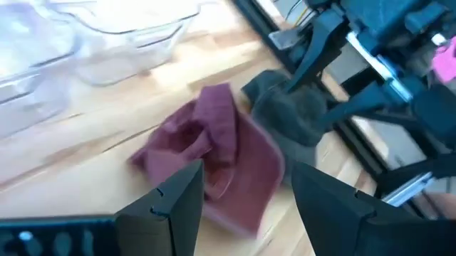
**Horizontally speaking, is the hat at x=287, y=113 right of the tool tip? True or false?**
True.

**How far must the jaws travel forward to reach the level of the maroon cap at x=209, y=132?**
7.8 inches.

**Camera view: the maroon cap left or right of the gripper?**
Left.

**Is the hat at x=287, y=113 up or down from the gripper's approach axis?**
Down.

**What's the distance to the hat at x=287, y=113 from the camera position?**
15.3 inches.

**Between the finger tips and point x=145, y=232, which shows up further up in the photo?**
The finger tips.

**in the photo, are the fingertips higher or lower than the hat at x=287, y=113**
Lower.

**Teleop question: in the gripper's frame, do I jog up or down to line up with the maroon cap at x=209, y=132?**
Down.

